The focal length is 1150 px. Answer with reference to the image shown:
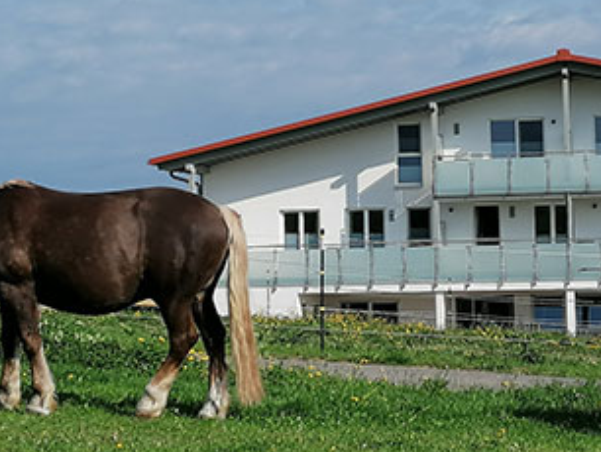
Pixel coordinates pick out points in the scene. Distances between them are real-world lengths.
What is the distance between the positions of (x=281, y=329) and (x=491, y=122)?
1733 cm

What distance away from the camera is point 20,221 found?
1287cm

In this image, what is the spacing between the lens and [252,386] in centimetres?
1286

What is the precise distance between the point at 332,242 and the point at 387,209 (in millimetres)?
2227

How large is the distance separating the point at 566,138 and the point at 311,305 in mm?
10206

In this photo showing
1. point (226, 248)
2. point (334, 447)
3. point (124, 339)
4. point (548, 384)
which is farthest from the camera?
point (124, 339)

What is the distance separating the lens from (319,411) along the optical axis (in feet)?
43.2

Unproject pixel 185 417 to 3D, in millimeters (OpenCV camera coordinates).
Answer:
(-1231, 2068, 12731)

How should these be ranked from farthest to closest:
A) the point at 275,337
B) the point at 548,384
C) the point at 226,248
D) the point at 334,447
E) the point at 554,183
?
the point at 554,183
the point at 275,337
the point at 548,384
the point at 226,248
the point at 334,447

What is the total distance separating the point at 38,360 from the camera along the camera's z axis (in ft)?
41.2

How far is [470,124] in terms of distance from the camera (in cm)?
3948

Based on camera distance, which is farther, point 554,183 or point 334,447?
point 554,183

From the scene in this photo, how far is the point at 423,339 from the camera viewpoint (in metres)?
25.0

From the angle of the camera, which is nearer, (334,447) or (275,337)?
(334,447)

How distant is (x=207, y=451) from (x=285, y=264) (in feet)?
95.5

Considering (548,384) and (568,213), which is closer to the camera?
(548,384)

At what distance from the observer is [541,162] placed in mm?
37016

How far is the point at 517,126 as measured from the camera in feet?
128

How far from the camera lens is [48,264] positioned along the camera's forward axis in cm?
1277

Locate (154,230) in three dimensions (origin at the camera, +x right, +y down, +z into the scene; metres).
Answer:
(-1.58, 0.05, 12.70)

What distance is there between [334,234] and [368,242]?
1.30 m

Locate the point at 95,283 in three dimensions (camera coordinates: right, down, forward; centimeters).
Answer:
(-220, 62, 1270)

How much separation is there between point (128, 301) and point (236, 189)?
93.7ft
